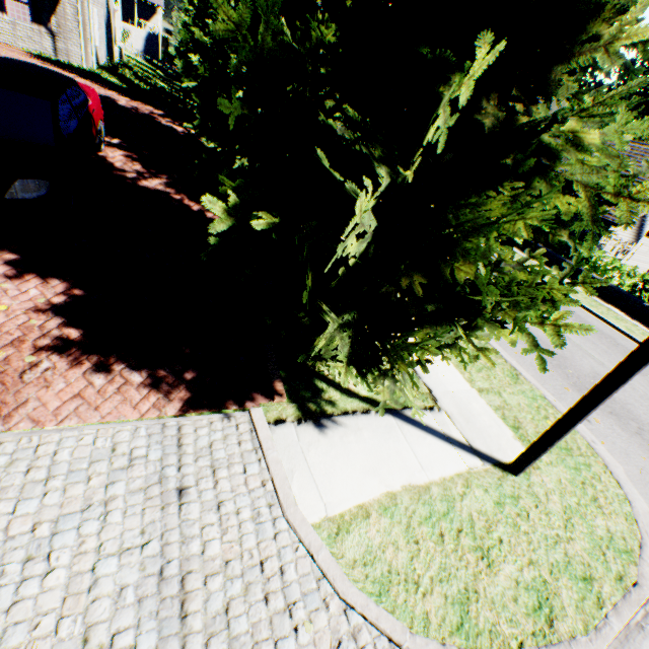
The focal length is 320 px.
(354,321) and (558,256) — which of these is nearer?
(354,321)

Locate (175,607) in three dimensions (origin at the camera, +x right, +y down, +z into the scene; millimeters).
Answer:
(-1279, 2439, 2793)

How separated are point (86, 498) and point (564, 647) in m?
5.16

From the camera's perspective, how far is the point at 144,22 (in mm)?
49188

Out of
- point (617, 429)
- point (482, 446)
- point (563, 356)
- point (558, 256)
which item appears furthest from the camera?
point (558, 256)

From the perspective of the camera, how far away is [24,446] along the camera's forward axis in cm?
347

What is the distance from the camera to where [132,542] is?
120 inches

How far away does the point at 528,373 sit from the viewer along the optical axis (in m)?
8.13

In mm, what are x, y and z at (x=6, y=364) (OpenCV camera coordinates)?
(-3923, 494, 4004)

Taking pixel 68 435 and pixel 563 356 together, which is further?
pixel 563 356

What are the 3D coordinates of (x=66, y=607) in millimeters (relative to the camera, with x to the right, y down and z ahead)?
(-2061, 2264, 2592)

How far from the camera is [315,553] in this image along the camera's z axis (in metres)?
3.40

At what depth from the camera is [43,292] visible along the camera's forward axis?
487 cm

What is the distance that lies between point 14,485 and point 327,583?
10.6 ft

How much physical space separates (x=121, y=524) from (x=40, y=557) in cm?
60

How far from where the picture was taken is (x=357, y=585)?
329 centimetres

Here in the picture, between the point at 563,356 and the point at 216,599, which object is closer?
the point at 216,599

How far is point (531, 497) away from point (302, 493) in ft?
11.7

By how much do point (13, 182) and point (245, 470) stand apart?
570cm

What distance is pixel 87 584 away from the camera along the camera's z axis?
273 cm

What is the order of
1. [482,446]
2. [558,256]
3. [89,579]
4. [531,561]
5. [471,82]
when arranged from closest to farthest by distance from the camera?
[471,82]
[89,579]
[531,561]
[482,446]
[558,256]

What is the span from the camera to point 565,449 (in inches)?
236

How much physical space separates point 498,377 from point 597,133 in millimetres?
5670
